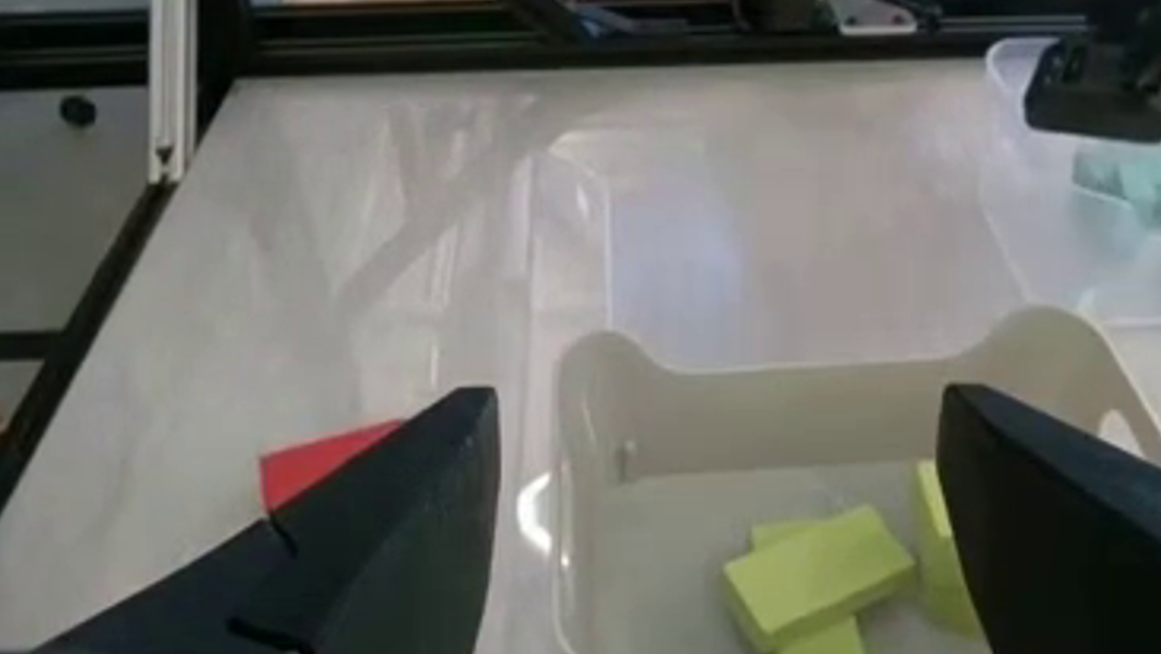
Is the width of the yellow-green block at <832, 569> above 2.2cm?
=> yes
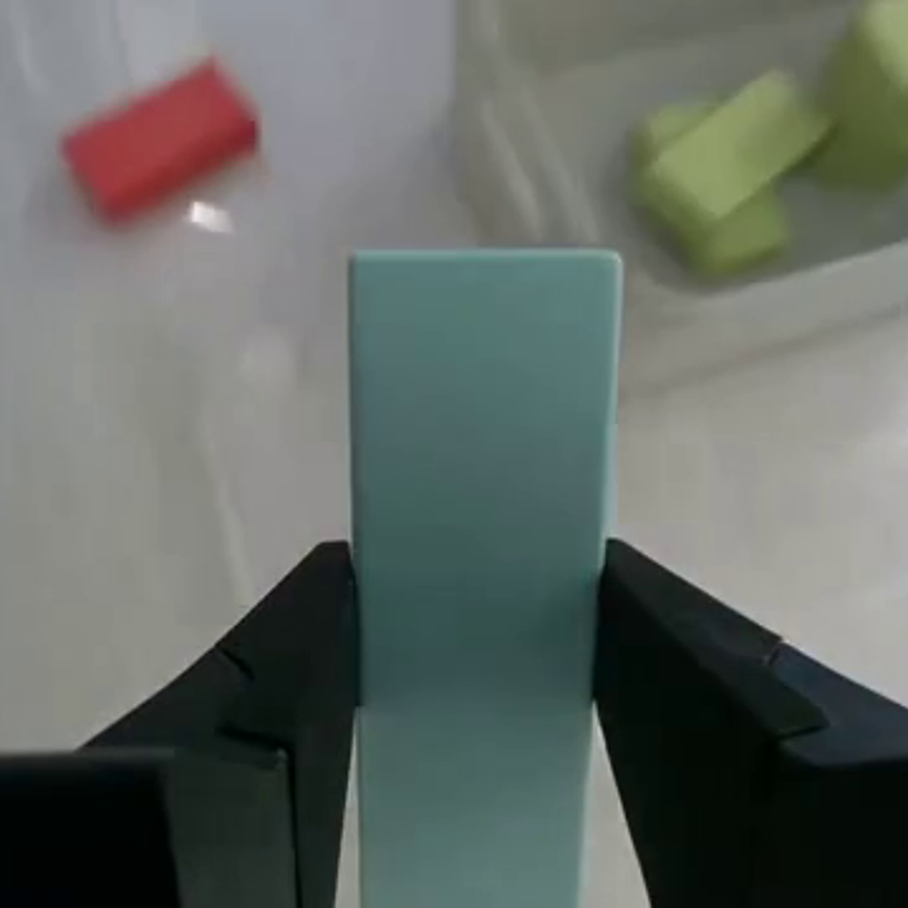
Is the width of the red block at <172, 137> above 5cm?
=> no
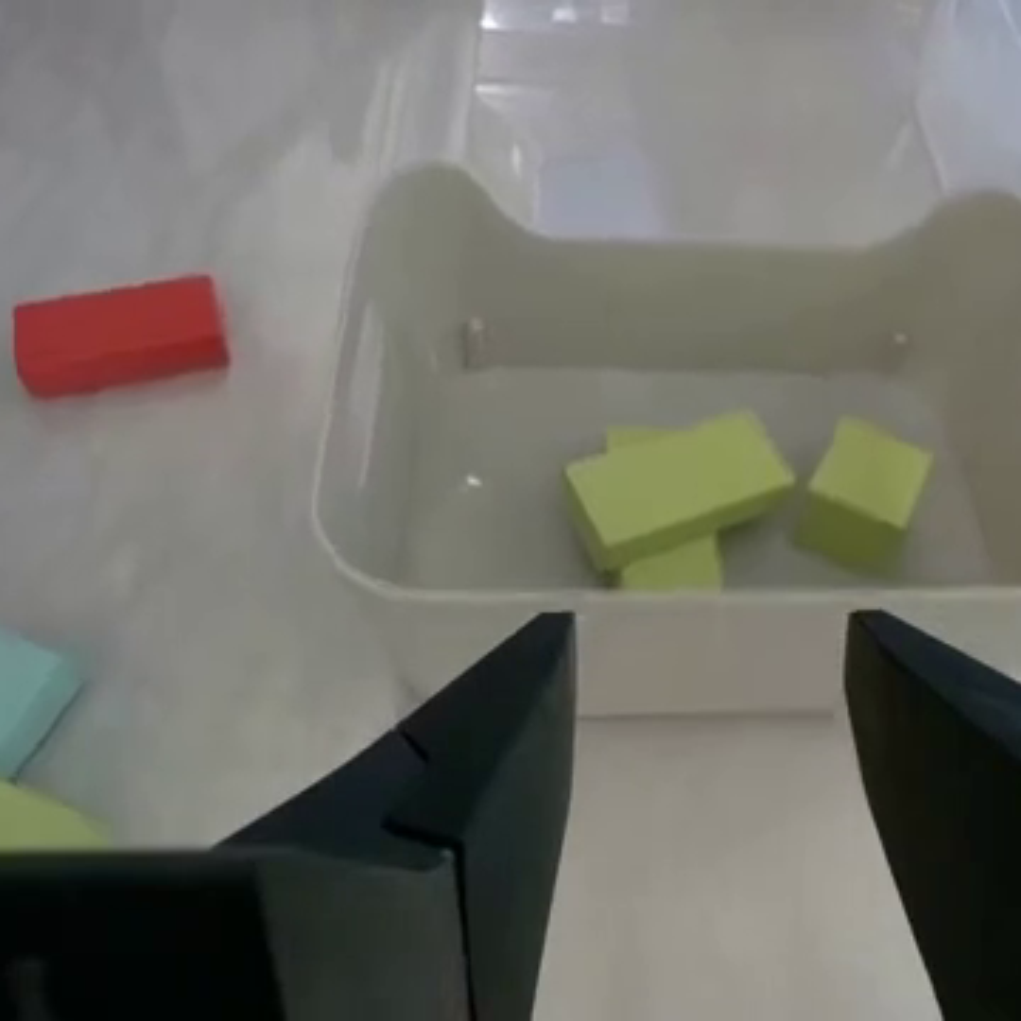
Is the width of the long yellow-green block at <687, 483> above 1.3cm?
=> yes
